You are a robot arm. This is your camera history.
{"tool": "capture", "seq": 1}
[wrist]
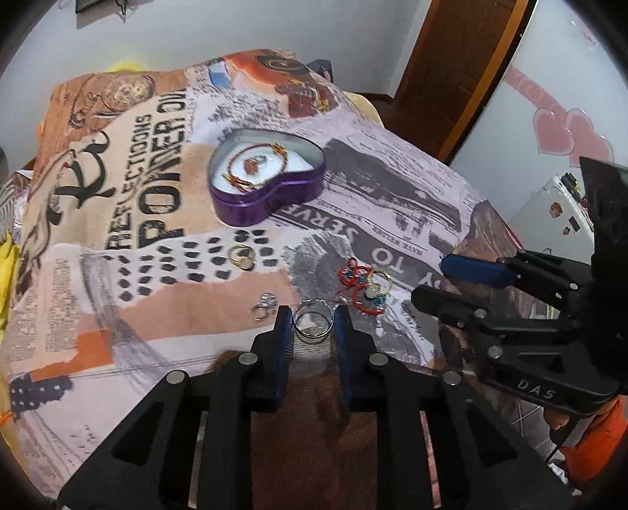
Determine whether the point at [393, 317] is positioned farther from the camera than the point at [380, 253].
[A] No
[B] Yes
[A]
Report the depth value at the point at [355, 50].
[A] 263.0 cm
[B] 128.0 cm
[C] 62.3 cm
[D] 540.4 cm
[B]
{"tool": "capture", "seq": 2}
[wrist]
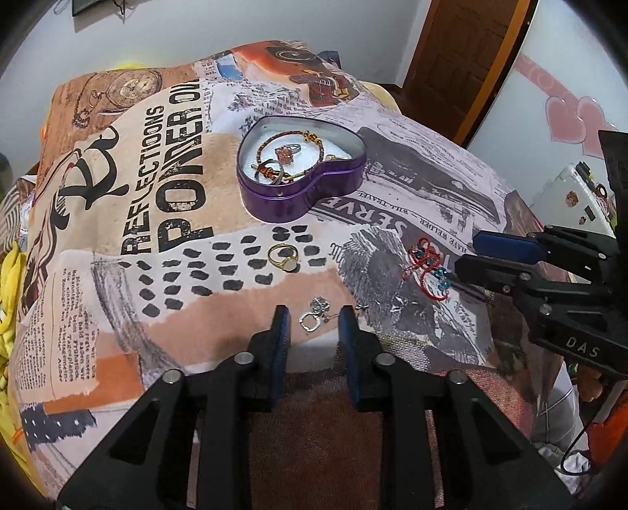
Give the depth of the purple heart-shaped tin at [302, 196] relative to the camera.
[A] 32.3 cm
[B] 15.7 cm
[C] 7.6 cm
[B]
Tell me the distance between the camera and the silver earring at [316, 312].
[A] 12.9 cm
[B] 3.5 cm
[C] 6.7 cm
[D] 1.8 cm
[A]
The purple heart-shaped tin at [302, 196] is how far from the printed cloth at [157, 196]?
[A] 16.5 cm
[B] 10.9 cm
[B]
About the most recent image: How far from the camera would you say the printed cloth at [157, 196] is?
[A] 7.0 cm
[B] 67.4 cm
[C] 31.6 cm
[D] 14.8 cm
[D]
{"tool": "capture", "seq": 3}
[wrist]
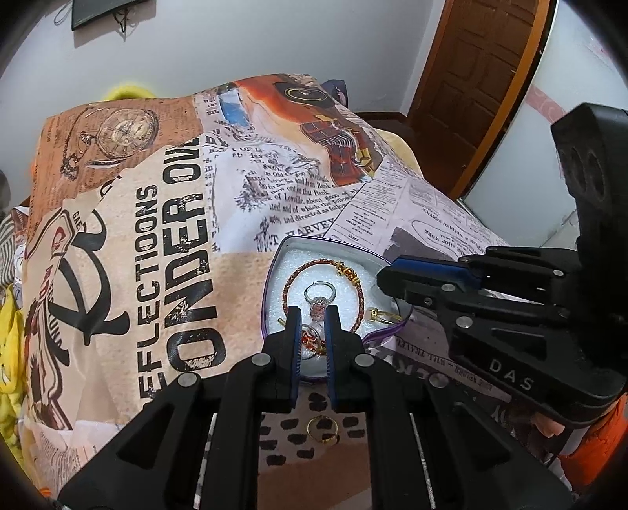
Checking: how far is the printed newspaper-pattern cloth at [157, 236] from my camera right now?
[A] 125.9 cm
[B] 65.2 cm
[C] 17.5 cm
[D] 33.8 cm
[C]
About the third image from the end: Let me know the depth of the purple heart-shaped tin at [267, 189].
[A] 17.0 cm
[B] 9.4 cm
[A]
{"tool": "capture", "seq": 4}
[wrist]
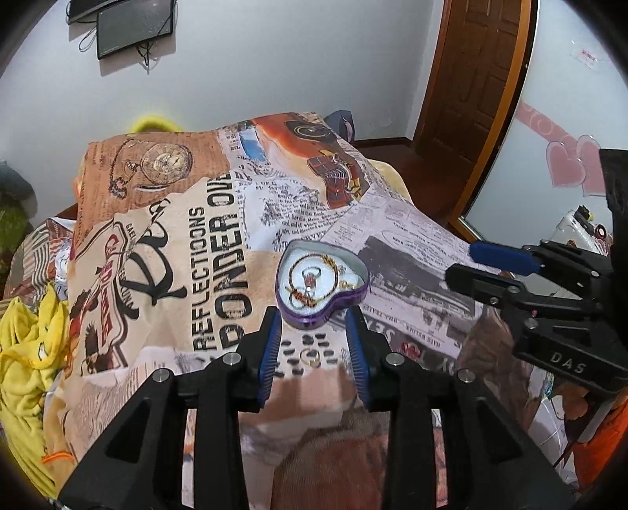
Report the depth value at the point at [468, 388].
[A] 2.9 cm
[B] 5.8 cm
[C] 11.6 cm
[B]
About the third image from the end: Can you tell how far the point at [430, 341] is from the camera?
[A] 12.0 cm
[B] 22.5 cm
[A]
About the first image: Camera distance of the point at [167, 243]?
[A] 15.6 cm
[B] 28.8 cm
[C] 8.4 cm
[A]
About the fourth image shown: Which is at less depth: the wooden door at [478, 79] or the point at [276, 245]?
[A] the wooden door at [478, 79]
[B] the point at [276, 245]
[B]
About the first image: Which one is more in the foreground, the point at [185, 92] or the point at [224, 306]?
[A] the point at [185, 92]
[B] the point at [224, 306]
[B]
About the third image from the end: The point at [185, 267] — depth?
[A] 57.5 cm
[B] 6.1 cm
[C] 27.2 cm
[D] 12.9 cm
[D]
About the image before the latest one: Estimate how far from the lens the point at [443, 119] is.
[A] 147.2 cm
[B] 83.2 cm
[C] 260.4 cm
[A]
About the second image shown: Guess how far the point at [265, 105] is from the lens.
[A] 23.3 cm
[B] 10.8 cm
[A]
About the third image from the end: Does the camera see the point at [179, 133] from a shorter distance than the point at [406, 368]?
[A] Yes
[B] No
[B]
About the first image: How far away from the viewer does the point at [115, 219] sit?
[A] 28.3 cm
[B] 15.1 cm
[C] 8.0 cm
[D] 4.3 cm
[B]
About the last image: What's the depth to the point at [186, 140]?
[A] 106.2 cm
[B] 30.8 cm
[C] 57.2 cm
[C]
